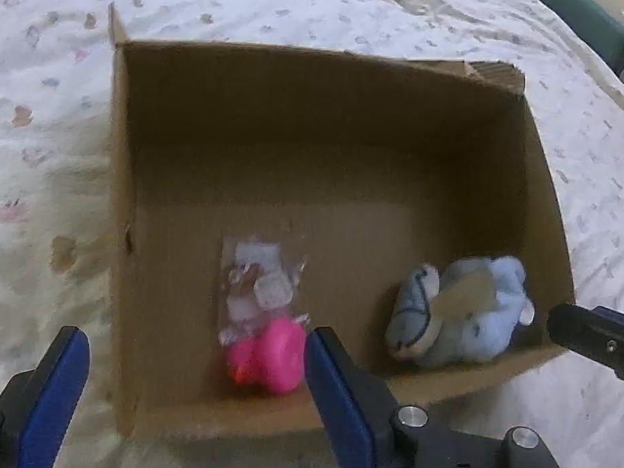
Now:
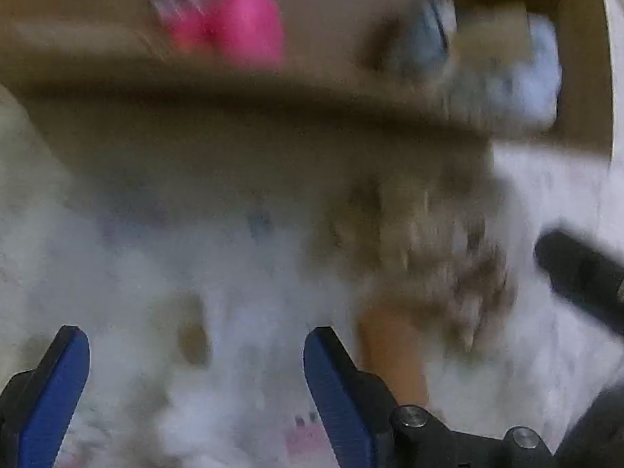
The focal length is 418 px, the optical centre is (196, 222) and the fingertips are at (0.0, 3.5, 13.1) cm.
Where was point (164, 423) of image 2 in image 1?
out of view
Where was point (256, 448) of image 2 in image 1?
out of view
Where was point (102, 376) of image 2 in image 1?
out of view
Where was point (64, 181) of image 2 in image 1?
[176, 465]
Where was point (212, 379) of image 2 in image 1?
out of view
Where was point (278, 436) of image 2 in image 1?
out of view
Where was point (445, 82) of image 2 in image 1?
[428, 346]
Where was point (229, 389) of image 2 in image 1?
out of view
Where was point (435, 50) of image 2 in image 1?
[419, 320]
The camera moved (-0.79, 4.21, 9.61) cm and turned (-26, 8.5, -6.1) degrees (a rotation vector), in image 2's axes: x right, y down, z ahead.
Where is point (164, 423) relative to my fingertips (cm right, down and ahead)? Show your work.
Same point in image 1: out of view, so can't triangulate
Depth by eye ≈ 11.6 cm
Right of the camera ≈ -1.0 cm
Down from the camera ≈ 6.1 cm
From the fingertips = (right, down, depth) - fingertips = (-1.0, 6.1, 11.6) - (0.0, 3.5, 13.1) = (-1.0, 2.6, -1.5) cm
Is that point where the fingertips would close? no
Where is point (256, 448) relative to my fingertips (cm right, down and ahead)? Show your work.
Same point in image 1: out of view, so can't triangulate
Depth by eye ≈ 14.1 cm
Right of the camera ≈ 2.3 cm
Down from the camera ≈ 8.6 cm
From the fingertips = (right, down, depth) - fingertips = (2.3, 8.6, 14.1) - (0.0, 3.5, 13.1) = (2.3, 5.1, 1.0) cm
Is that point where the fingertips would close? no
